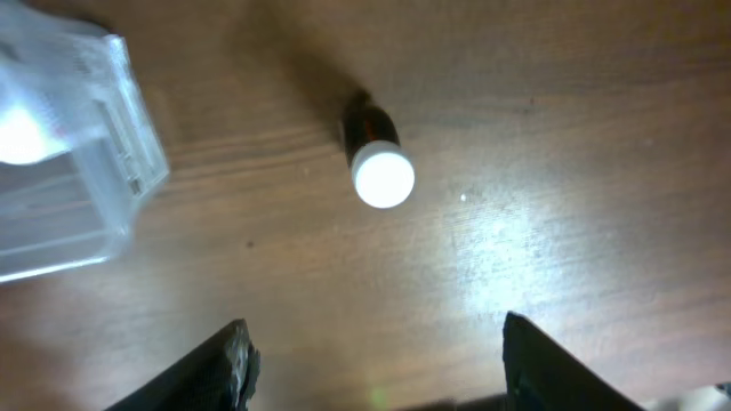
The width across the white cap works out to 3cm.
